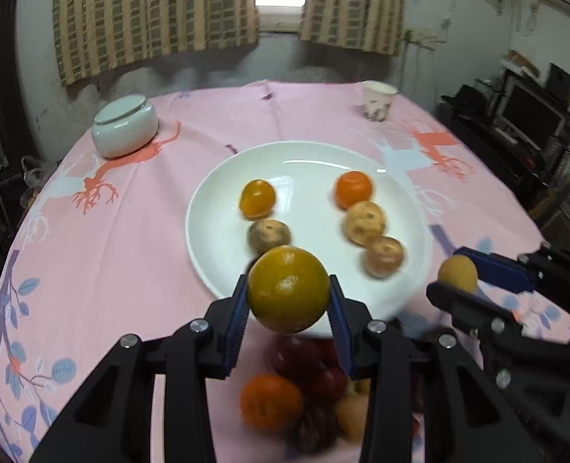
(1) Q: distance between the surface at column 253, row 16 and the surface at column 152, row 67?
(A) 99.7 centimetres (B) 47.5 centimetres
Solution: B
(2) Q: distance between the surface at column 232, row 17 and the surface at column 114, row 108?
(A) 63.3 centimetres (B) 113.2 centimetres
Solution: A
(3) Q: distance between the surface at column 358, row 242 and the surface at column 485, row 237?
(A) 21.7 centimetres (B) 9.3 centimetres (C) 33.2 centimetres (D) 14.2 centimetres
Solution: A
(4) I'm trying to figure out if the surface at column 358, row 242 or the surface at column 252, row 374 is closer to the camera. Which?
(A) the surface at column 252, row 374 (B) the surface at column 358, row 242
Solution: A
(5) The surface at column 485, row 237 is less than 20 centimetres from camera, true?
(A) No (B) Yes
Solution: A
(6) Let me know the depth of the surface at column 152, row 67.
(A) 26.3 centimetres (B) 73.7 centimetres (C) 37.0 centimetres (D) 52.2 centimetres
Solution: B
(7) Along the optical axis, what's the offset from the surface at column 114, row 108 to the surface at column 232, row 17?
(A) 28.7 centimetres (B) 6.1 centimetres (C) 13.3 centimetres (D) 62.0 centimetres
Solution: A
